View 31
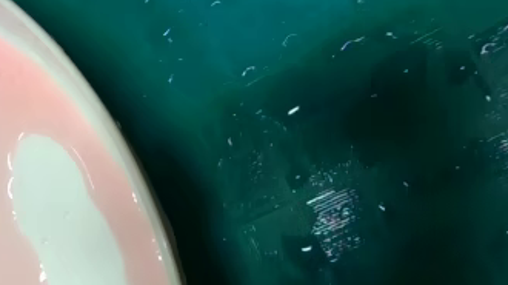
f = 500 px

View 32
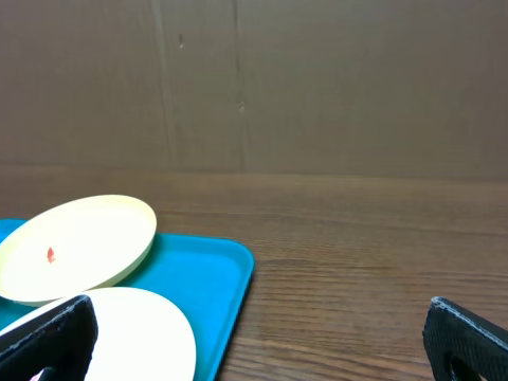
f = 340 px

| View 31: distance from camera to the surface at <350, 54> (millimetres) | 93 |
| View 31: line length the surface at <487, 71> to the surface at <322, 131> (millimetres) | 28 |
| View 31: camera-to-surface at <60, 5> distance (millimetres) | 107 |
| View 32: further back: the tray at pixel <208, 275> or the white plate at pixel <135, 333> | tray |
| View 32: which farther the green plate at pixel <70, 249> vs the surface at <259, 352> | green plate at pixel <70, 249> |
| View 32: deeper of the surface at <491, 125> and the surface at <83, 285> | surface at <491, 125> |
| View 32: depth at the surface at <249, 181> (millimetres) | 605 |
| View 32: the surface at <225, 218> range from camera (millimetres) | 495 |
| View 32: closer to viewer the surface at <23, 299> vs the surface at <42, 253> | surface at <23, 299> |
